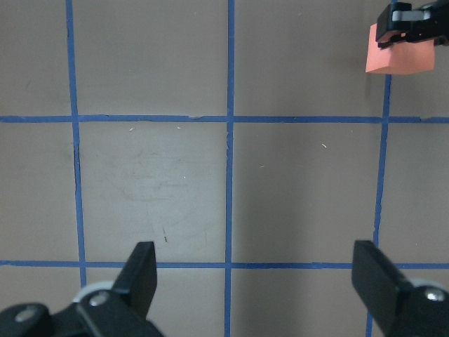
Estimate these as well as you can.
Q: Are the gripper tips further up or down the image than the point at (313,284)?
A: up
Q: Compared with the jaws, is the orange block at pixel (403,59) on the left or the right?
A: right
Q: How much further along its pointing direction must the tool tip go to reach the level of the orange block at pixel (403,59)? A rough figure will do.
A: roughly 27 cm
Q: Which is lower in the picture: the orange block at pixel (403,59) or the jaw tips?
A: the jaw tips
